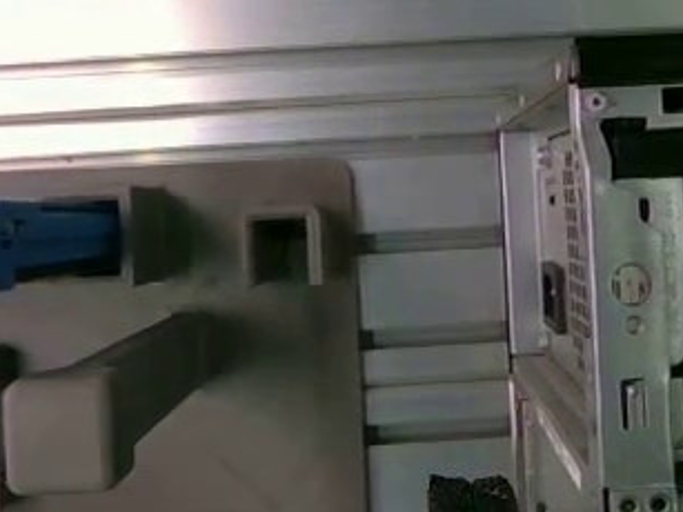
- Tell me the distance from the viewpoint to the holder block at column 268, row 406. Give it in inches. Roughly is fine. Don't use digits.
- Fifteen inches.
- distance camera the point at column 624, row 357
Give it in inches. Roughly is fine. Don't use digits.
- Eight inches.
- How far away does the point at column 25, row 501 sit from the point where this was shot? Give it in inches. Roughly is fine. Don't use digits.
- Fifteen inches.
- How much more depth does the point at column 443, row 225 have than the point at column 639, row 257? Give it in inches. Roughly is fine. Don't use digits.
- Seven inches.
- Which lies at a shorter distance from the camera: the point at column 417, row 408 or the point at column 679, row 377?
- The point at column 679, row 377.
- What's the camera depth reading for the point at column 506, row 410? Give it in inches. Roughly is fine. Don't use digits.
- Fifteen inches.
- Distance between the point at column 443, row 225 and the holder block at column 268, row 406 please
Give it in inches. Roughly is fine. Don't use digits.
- Four inches.
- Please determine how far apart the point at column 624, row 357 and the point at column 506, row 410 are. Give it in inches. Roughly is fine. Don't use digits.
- Seven inches.
